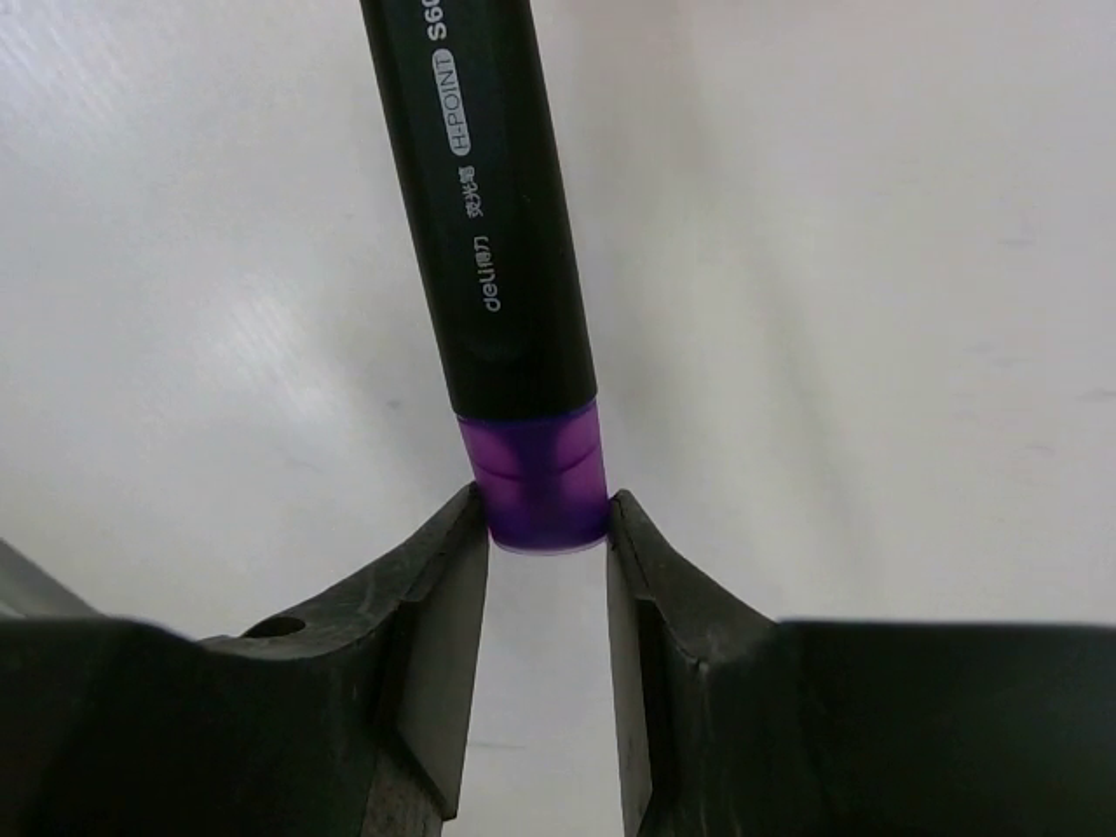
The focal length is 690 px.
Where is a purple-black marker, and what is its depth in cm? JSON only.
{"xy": [459, 70], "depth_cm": 9.6}
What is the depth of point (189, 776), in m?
0.039
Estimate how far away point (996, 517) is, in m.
0.291
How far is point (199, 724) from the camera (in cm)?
4.0
